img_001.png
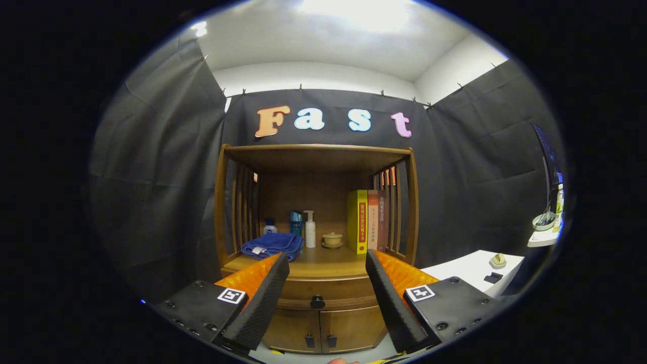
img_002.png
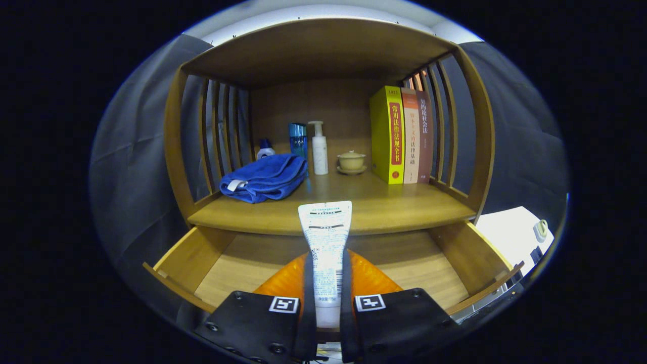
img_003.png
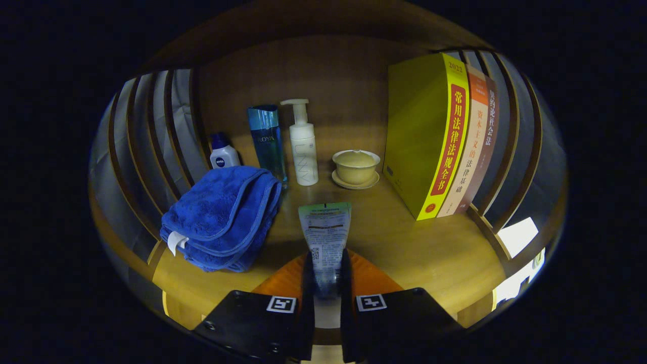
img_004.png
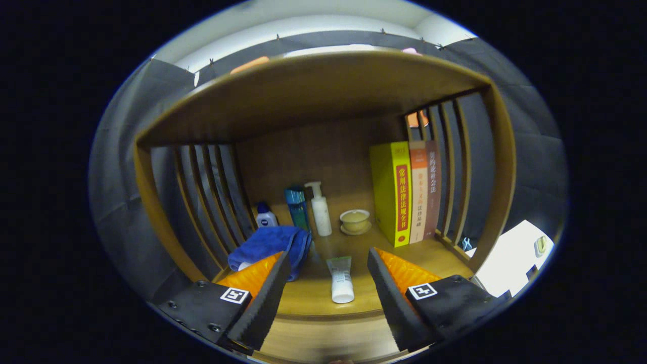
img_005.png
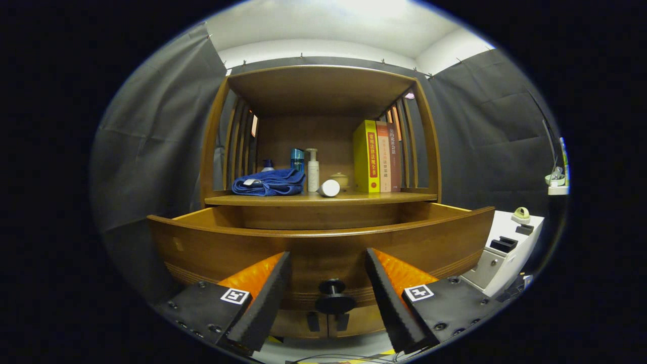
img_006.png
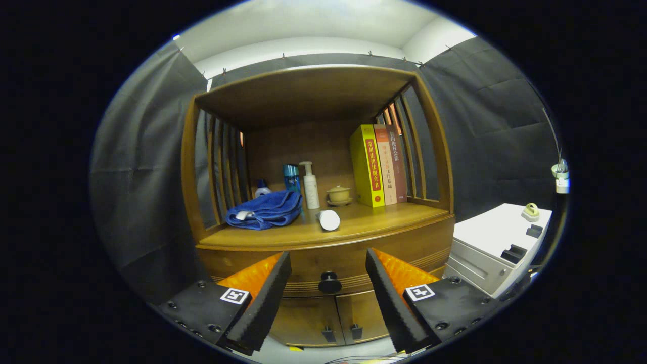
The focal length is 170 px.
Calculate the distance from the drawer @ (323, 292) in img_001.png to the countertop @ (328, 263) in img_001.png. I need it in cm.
14.7
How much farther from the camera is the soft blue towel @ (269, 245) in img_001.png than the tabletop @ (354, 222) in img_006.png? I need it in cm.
16.8
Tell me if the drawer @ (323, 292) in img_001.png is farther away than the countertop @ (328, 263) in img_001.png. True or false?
false
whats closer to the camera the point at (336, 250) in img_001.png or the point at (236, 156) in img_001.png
point at (236, 156) in img_001.png
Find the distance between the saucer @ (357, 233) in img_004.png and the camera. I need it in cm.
45.5
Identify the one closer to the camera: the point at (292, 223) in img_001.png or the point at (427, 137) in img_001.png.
point at (292, 223) in img_001.png
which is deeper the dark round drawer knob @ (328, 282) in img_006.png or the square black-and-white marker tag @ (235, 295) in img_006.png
dark round drawer knob
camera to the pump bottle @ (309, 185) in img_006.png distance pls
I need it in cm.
59.8
